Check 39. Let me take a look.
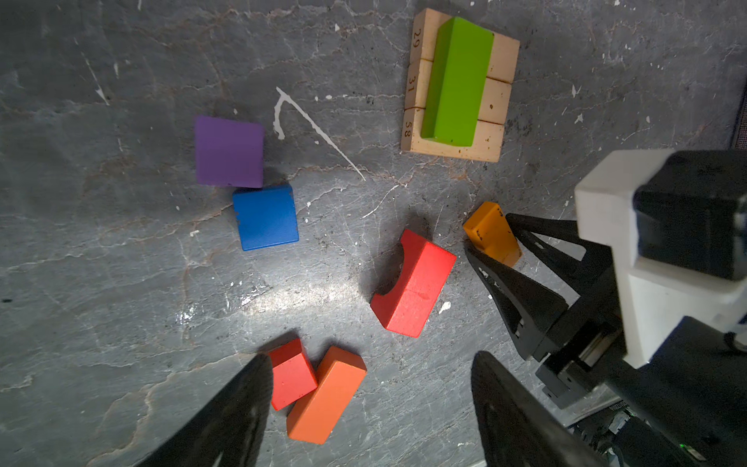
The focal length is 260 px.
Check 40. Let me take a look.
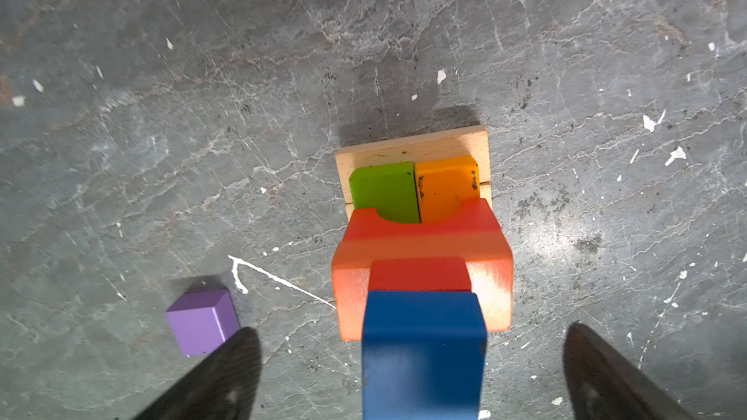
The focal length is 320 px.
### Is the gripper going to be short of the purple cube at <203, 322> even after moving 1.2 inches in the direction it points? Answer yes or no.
Yes

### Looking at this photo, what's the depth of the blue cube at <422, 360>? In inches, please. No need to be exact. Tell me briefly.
I'd say 3 inches.

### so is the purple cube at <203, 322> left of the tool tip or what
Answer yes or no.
Yes

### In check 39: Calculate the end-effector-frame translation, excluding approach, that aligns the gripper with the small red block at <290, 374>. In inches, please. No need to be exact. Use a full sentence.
The offset is 2 inches to the left and 3 inches down.

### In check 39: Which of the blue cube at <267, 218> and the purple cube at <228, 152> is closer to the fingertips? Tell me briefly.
That would be the blue cube.

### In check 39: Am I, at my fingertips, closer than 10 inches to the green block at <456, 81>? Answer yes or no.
Yes

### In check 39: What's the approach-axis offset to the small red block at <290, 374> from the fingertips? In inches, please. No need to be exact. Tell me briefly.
That'd be 2 inches.

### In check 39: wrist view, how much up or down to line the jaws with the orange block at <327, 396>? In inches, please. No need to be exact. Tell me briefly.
Target offset 4 inches down.

